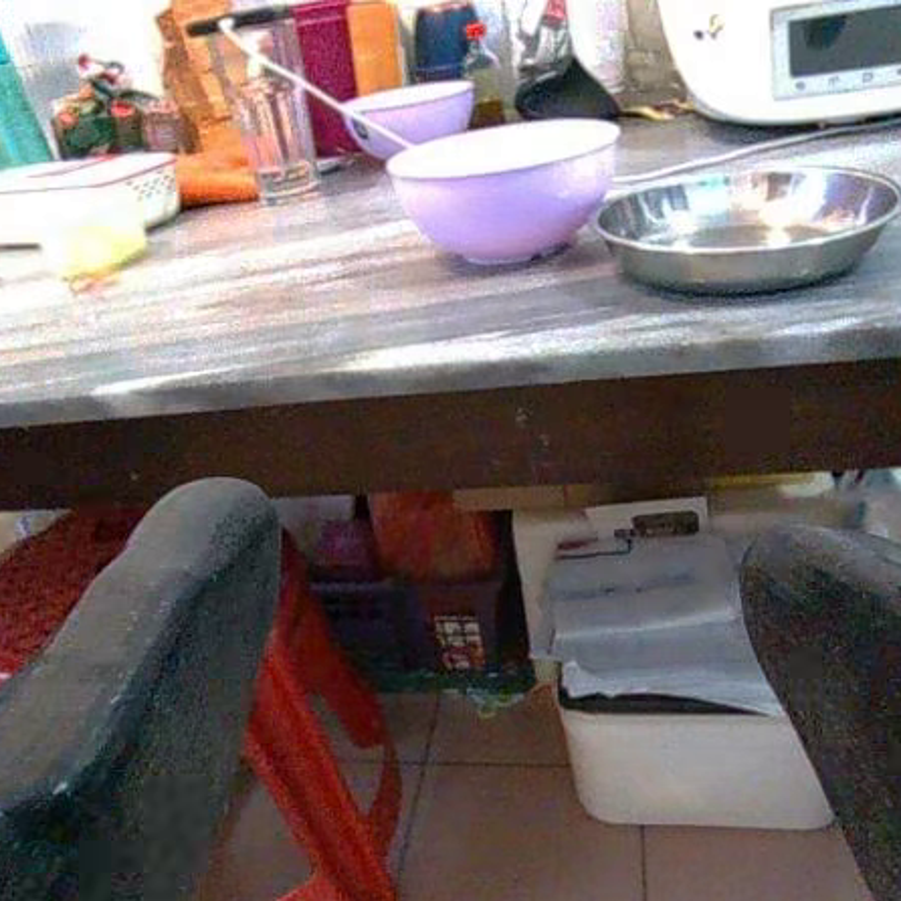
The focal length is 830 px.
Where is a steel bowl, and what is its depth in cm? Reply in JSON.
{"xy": [770, 207], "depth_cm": 47.8}
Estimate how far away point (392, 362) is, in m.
0.407
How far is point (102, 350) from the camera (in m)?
0.497
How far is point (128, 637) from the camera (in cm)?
6.7
